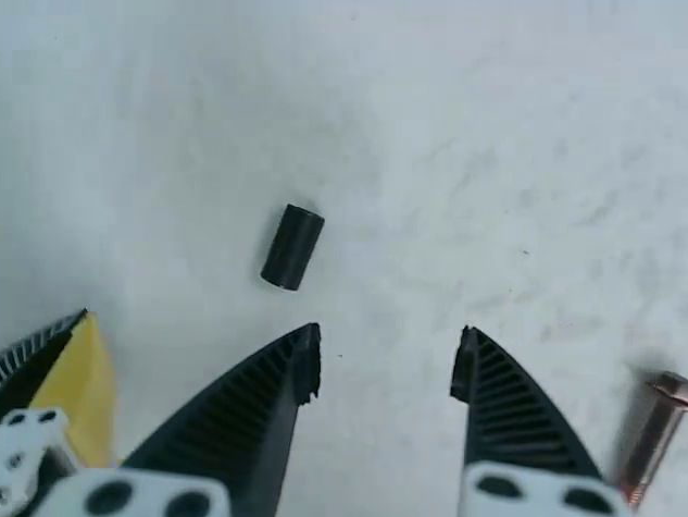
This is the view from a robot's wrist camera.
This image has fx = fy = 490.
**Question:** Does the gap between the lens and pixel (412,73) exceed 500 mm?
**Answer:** no

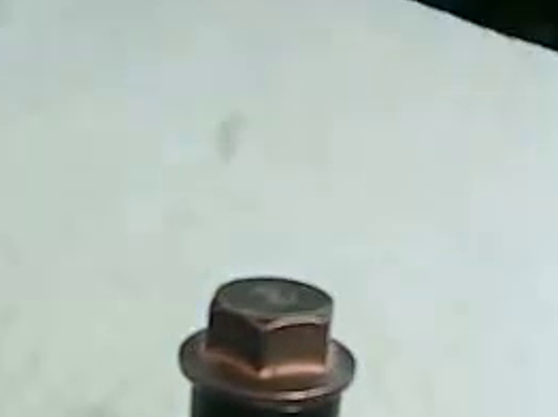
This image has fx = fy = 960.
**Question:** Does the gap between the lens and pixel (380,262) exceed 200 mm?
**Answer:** yes

